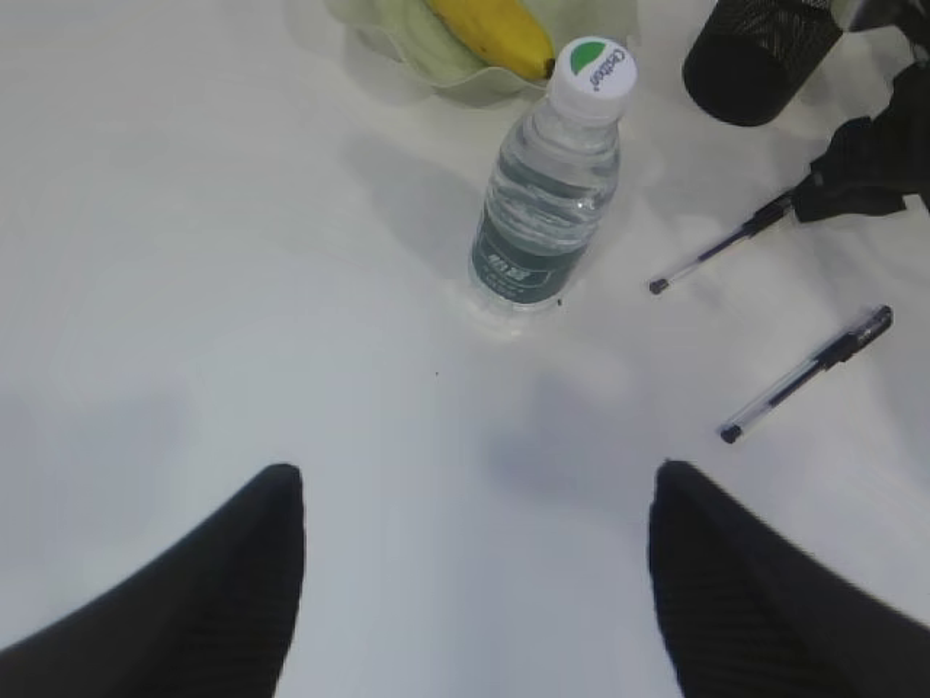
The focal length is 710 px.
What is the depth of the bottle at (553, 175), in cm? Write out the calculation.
Physical size ≈ 5.7 cm
Edge pixels: (500, 148), (609, 203)
Size in the image = sqrt((609 - 500)^2 + (203 - 148)^2) = 122 px
Depth = focal length * physical size / size in the image = 710 * 5.7 / 122 = 33.2 cm
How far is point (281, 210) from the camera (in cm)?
43.1
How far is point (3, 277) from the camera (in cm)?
39.0
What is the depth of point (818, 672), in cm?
6.7
